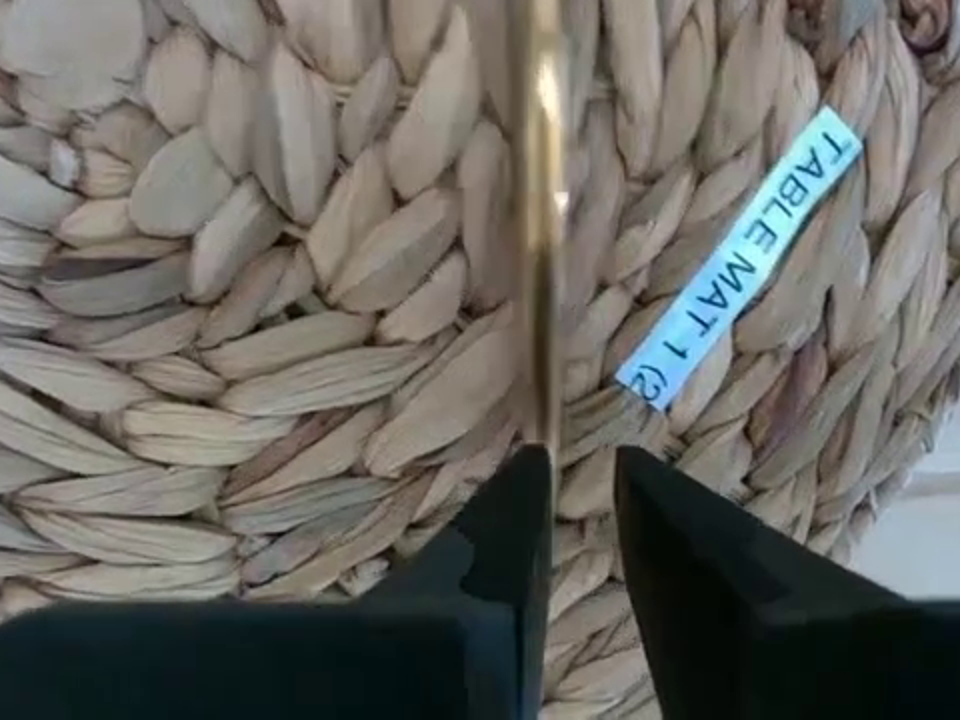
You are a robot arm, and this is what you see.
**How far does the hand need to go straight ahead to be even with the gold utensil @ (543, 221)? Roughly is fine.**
The gold utensil @ (543, 221): 0.03 m.

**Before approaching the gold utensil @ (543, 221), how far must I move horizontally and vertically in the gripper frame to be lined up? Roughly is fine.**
Shift 0.01 m to the left and 0.04 m up.

